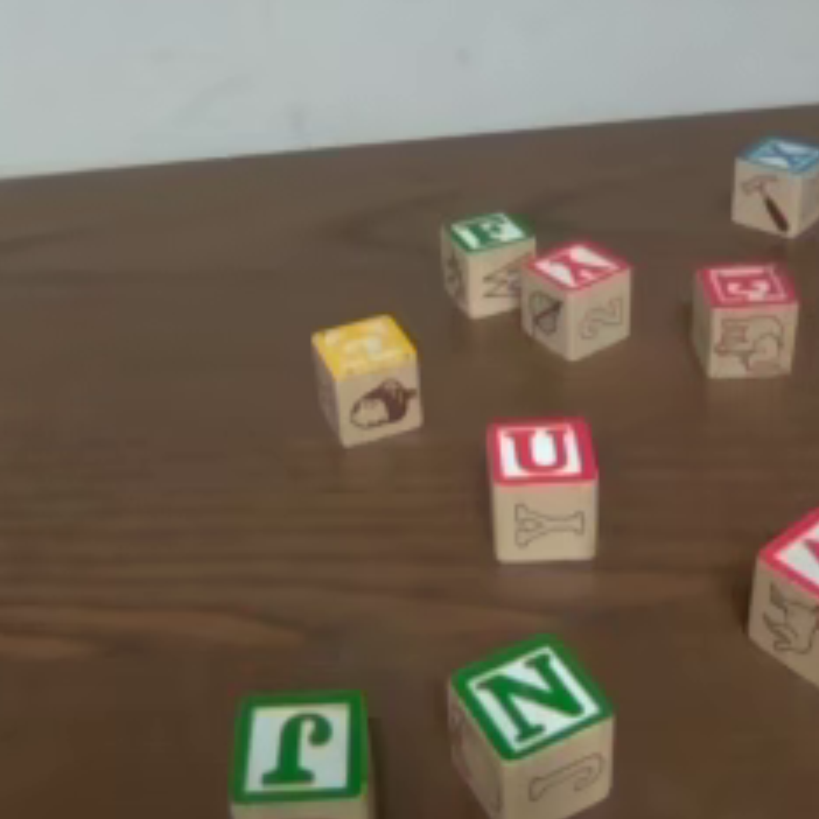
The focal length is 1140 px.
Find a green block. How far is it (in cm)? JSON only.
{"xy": [306, 729], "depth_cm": 26.2}
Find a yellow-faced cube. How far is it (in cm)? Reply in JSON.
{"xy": [365, 355], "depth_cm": 38.9}
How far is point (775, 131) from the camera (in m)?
0.58
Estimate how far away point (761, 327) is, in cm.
39.3
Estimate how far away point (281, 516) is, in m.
0.37
